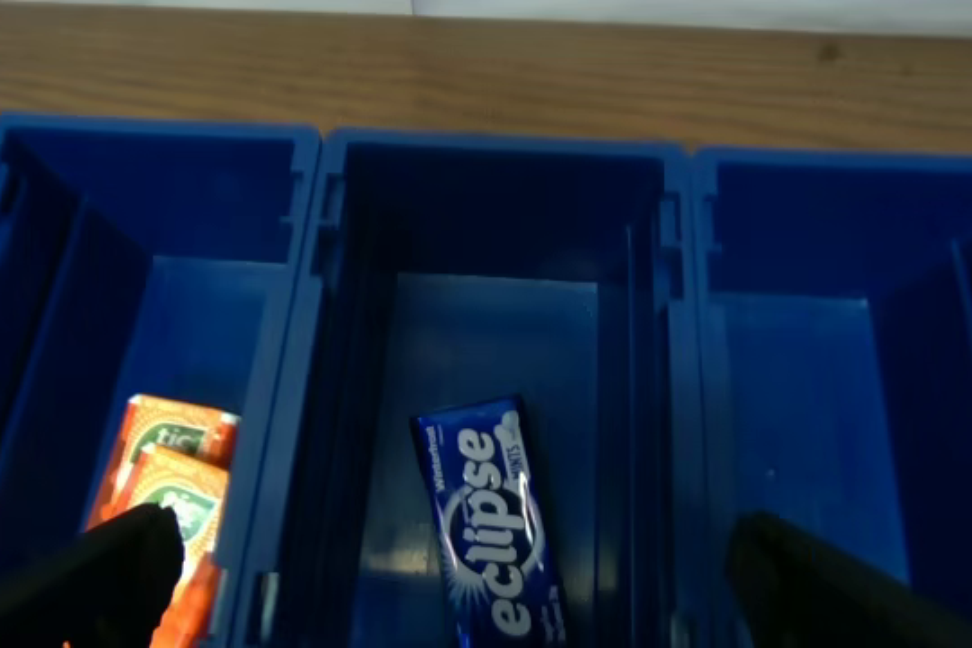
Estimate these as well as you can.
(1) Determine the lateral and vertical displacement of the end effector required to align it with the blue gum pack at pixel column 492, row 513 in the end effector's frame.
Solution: It's 0.9 cm to the right and 6.0 cm down.
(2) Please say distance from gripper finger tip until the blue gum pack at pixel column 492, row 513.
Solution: Something like 8.3 cm.
